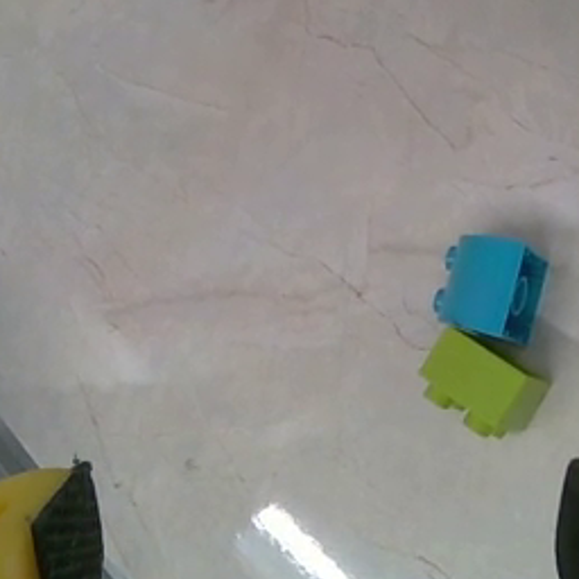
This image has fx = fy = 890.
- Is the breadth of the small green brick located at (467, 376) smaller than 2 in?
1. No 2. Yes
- 2
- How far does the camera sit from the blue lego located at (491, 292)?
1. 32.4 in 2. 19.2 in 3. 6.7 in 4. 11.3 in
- 4
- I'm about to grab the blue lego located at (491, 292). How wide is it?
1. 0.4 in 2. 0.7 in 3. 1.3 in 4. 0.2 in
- 3
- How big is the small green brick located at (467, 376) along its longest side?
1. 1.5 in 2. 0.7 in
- 1
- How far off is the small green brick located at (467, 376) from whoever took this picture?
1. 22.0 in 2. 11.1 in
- 2
